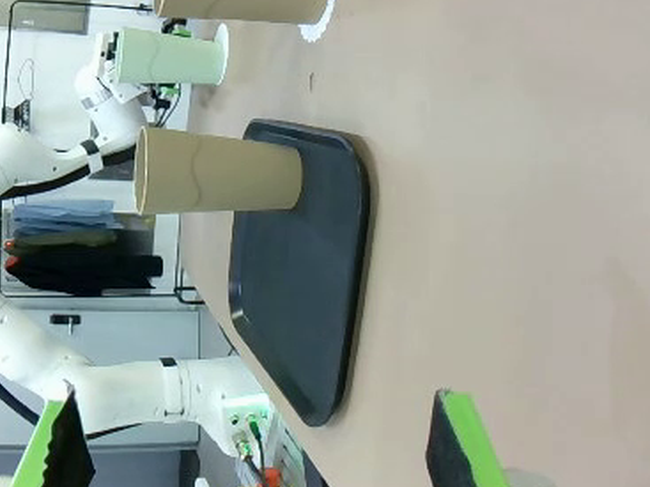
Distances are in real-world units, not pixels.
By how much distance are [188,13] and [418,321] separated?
0.341m

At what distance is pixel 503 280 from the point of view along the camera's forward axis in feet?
1.175

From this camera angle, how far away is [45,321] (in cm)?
420.6

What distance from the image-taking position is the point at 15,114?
3778 mm

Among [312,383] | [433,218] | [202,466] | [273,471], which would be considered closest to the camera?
[433,218]

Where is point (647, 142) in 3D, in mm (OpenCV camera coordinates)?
(147, -44, 265)

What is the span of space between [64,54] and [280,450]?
141.74 inches

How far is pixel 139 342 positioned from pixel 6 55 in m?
2.248

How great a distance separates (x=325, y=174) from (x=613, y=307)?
1.107ft

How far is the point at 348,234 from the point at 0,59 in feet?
13.019

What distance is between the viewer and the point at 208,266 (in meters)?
0.985

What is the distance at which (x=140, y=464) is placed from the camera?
4.946m

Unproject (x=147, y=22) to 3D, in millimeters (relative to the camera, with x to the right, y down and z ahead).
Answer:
(-1163, -1492, 4016)

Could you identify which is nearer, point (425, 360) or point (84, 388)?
point (425, 360)

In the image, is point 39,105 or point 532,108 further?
point 39,105

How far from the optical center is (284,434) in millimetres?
1055

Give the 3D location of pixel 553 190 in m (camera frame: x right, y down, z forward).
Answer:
(0.120, -0.027, 0.323)

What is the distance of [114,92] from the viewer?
1073mm

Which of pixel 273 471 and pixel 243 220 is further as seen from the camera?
pixel 273 471

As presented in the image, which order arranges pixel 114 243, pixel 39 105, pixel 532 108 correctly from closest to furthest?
pixel 532 108 → pixel 39 105 → pixel 114 243

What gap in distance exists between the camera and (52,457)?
111 mm

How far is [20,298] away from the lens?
161.97 inches

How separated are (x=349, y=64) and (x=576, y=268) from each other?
0.308m
